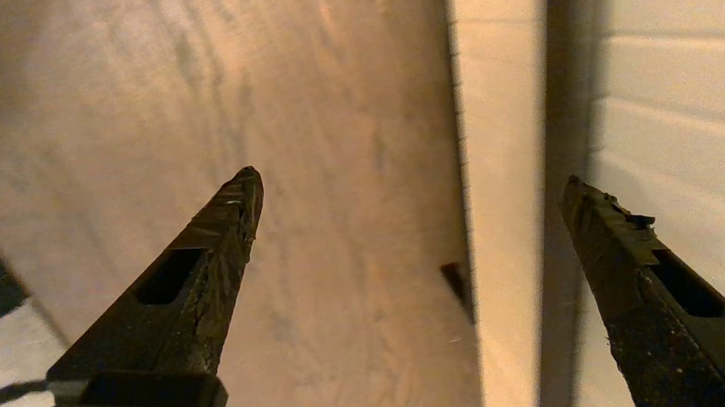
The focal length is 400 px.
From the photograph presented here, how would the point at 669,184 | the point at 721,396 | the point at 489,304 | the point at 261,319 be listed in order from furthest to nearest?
the point at 261,319
the point at 489,304
the point at 669,184
the point at 721,396

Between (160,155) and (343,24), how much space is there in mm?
214

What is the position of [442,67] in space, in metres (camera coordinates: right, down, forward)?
(0.082, -0.139, 0.406)

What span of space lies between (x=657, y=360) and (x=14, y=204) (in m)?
0.489

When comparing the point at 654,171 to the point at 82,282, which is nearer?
the point at 654,171

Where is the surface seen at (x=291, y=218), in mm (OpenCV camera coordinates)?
(-77, 17, 439)

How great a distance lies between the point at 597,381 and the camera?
0.198m

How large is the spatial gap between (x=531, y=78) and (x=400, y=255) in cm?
31.7

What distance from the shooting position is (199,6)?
1.137 feet

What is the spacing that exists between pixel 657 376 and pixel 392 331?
0.475 metres

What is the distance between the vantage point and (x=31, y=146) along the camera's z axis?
364 mm

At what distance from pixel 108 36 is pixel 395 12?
0.823 feet

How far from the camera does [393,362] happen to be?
21.74 inches

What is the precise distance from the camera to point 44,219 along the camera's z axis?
1.279ft

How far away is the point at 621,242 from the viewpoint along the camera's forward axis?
9.2cm

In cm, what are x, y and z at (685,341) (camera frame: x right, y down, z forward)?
(5.8, 2.5, 6.9)

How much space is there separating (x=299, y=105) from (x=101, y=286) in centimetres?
28.4

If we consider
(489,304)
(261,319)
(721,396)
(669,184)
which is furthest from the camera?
(261,319)

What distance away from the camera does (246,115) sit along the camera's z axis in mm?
389

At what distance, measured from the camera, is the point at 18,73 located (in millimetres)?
342

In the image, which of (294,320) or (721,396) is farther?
(294,320)

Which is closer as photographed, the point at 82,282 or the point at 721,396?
the point at 721,396

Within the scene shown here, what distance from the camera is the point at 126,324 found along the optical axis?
0.070 meters
